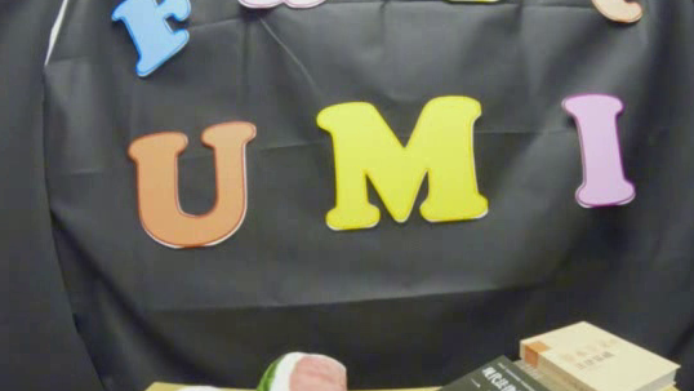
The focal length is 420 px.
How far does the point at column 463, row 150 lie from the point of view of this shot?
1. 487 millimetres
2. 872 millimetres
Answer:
2
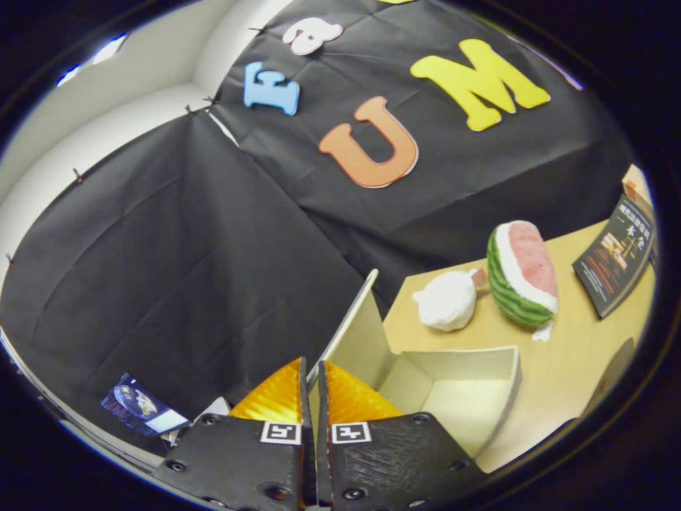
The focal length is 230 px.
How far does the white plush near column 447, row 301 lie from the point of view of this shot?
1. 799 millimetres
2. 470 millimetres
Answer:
2
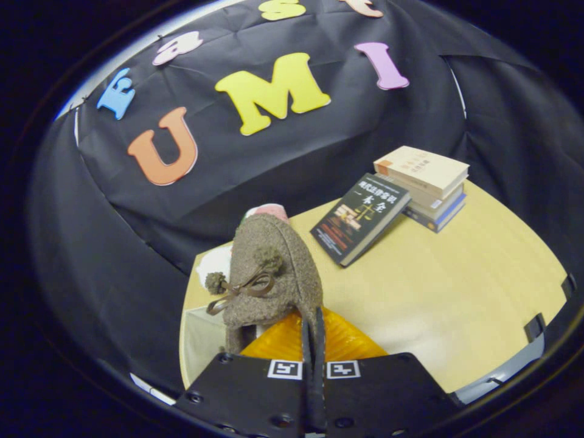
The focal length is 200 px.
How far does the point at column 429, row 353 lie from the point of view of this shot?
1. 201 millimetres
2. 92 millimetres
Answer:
1
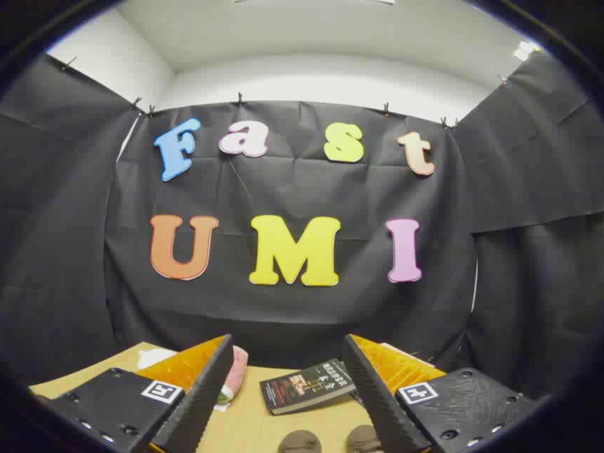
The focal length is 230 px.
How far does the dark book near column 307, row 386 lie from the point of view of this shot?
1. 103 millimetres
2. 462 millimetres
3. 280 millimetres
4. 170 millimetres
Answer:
2
